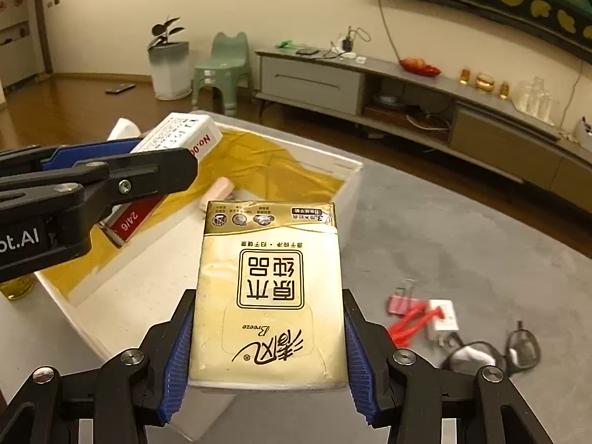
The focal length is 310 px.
Q: Compare the white foam box at <112, 309> with the gold tissue pack: which one is closer to the camera? Answer in a sentence.
A: Weighing the white foam box at <112, 309> against the gold tissue pack for camera distance, the nearer is the gold tissue pack.
Q: What would you say the width of the gold tissue pack is? Answer in a sentence.
A: To fit around the gold tissue pack, the fingers should spread 2.0 inches.
